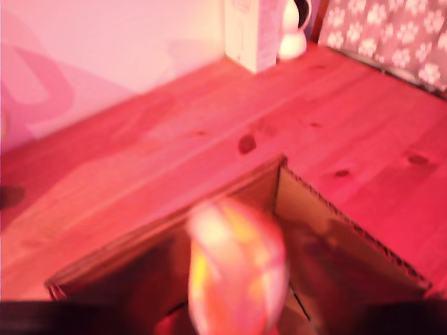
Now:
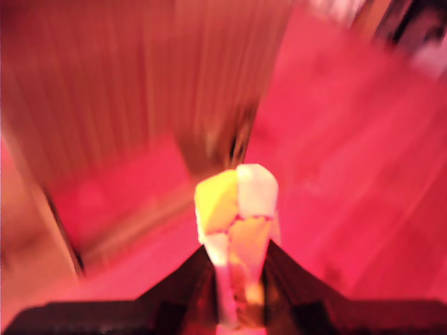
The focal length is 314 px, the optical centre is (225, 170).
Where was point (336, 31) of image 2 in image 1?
[430, 102]
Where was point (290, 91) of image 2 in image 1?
[387, 202]
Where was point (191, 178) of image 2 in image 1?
out of view
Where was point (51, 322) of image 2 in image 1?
on the gripper
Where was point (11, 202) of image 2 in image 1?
out of view
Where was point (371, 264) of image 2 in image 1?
out of view
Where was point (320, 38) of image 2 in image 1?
[412, 117]
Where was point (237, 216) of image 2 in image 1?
moved
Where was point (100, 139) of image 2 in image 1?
out of view
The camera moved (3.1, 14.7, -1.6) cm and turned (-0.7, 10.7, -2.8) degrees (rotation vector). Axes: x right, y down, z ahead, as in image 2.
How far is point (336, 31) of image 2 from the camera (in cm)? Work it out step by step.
Match in image 1: (430, 102)
Lens distortion: small
With the camera's turn undone = (430, 102) rotated by (0.7, -10.7, 2.8) degrees = (358, 112)
Shift in y = 112 − 31 = 81 px
Pixels from centre = 112 − 170 = -58 px
Depth = (focal length × move down − pixels from centre × move ahead) ÷ shift = (314 × 14.7 − (-58) × (-1.6)) ÷ 81 = (4615.8 − 92.8) ÷ 81 = 4523 ÷ 81 = 55.8 cm
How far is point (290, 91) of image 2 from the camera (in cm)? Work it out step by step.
Match in image 1: (387, 202)
Lens distortion: small
With the camera's turn undone = (387, 202) rotated by (0.7, -10.7, 2.8) degrees = (317, 202)
Shift in y = 202 − 91 = 111 px
Pixels from centre = 202 − 170 = 32 px
Depth = (focal length × move down − pixels from centre × move ahead) ÷ shift = (314 × 14.7 − 32 × (-1.6)) ÷ 111 = (4615.8 − (-51.2)) ÷ 111 = 4667 ÷ 111 = 42.0 cm
